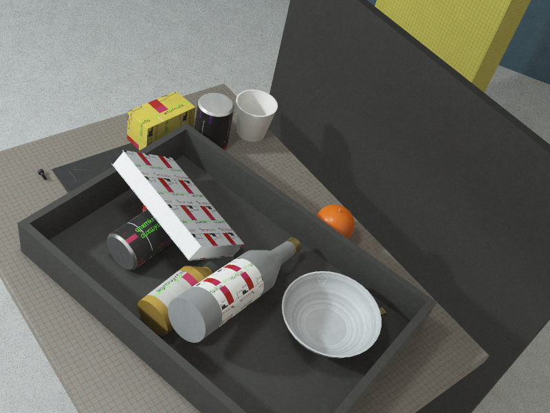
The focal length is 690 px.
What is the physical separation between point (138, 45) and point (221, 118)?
1637 mm

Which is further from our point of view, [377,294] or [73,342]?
[377,294]

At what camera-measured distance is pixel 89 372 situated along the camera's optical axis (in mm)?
1066

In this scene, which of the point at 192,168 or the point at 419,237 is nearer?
the point at 192,168

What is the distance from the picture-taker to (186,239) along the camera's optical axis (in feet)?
3.713

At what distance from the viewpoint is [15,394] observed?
1761 millimetres

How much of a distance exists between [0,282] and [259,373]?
45.34 inches

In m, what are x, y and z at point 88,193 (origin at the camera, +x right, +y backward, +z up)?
(-0.334, -1.232, 0.023)

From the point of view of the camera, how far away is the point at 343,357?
111.1 centimetres

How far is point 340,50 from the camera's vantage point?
150.6 centimetres

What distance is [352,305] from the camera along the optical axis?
122.2 centimetres

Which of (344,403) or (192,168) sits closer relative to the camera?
(344,403)

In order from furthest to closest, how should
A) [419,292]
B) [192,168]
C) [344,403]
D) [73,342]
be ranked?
[192,168], [419,292], [73,342], [344,403]

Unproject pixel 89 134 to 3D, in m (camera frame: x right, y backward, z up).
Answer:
(-0.384, -1.421, 0.148)

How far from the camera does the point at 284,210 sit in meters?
1.306

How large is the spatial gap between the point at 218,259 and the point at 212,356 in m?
0.203

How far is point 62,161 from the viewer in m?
1.357

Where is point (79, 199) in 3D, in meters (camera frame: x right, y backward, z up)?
(-0.346, -1.219, 0.013)

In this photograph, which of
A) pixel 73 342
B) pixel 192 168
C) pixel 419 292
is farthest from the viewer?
pixel 192 168

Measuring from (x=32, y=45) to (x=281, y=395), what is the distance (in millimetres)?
2129

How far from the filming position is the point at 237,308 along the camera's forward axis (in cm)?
109.3

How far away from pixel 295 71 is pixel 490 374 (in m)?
0.819

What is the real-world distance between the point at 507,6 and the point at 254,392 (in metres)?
1.366
